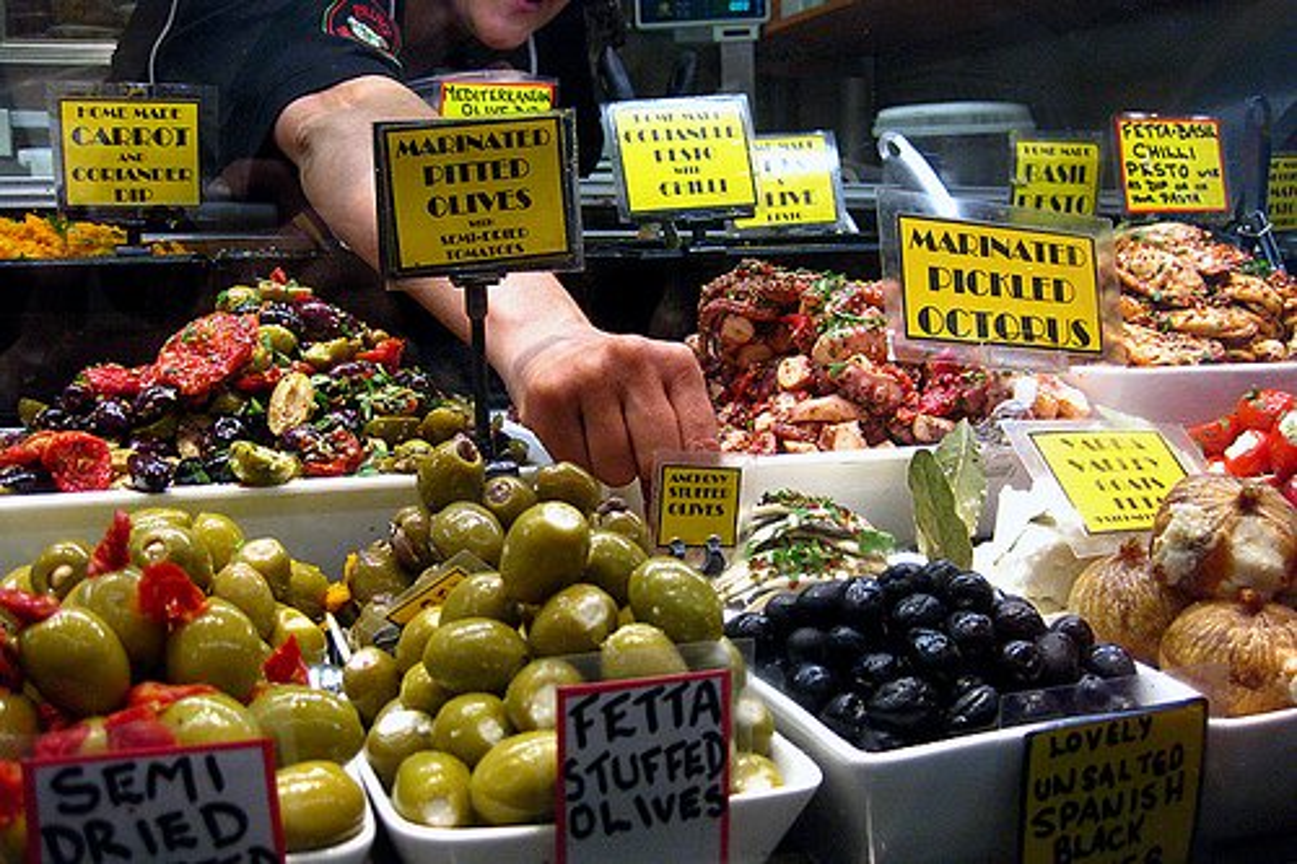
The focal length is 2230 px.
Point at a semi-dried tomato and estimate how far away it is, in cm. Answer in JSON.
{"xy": [206, 351], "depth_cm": 127.7}
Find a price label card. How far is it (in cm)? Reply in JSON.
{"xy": [156, 805], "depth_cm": 79.6}
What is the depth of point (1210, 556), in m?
1.035
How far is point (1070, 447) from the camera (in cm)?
115.9
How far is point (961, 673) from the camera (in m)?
0.951
